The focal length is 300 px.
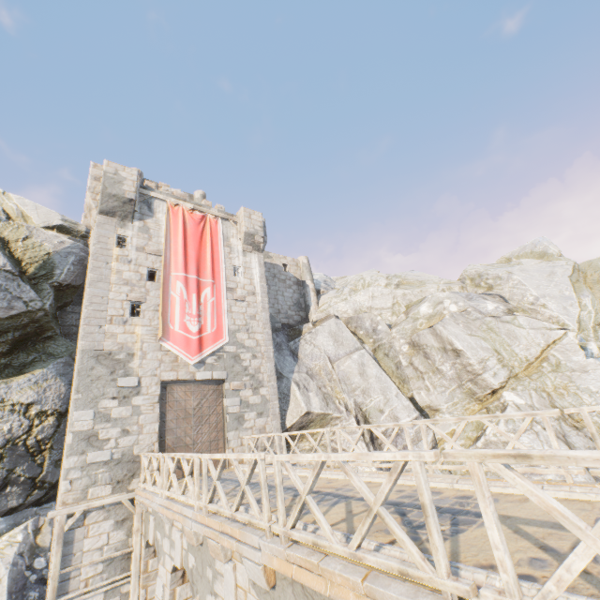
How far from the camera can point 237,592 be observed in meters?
5.49

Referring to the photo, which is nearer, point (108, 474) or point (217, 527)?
point (217, 527)

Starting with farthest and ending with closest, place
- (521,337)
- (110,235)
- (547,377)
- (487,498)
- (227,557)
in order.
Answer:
(521,337) > (547,377) > (110,235) > (227,557) > (487,498)

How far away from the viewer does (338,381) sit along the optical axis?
18.9 meters

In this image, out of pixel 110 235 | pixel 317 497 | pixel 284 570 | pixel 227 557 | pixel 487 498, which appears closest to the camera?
pixel 487 498

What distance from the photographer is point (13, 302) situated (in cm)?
1196

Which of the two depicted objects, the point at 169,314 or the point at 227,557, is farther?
the point at 169,314

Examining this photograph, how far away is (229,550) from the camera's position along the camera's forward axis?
5.80 m

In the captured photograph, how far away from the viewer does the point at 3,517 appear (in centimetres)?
1030

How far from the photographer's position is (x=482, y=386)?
17062mm

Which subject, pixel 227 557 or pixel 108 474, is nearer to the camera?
pixel 227 557

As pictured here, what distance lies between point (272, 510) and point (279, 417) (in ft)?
32.3

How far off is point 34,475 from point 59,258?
911cm

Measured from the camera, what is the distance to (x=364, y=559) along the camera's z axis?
3213mm

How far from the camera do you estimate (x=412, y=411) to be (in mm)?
17688

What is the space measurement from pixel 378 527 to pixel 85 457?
11.0 metres

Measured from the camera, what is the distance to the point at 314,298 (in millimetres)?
24500

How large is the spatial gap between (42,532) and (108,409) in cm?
443

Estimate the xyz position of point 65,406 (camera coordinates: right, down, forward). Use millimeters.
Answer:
(-9541, 4323, 12188)

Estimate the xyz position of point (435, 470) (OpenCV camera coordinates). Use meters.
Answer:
(7.19, 9.03, 15.91)

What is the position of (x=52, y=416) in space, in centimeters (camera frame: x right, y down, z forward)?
(-969, 458, 1177)

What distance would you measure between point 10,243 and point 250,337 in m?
11.8

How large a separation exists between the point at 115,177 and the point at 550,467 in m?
18.8
